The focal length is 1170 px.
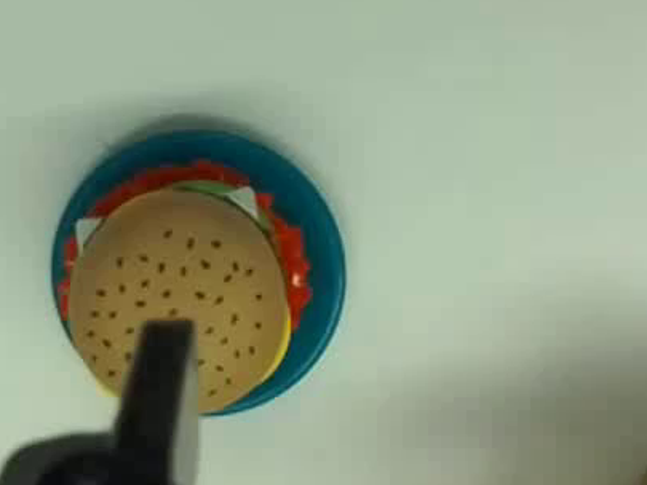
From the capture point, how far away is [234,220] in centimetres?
35.4

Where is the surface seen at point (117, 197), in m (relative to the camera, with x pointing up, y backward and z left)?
(0.015, -0.378, 0.067)

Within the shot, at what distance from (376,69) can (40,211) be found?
127 mm

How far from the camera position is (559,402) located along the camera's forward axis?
0.426 m

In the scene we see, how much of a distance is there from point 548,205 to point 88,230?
0.158 m

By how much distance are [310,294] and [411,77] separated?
0.269 feet

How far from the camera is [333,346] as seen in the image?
1.378 ft

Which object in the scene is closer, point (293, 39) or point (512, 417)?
point (293, 39)

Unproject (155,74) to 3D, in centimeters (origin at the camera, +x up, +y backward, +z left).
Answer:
(5.8, -39.8, 5.8)

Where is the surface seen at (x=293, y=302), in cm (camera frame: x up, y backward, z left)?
(-2.0, -39.2, 1.0)

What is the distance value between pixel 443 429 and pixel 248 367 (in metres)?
0.101

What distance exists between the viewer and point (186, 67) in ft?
1.305

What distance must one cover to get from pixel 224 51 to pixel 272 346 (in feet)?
0.346

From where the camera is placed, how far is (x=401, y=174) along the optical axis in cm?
40.7

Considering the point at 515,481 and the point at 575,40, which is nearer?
the point at 575,40

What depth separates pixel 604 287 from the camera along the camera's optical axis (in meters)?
0.417

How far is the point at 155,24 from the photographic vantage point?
0.394 metres

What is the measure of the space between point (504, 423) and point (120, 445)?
1.046ft

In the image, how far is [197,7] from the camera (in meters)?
0.393

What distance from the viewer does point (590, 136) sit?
406 millimetres
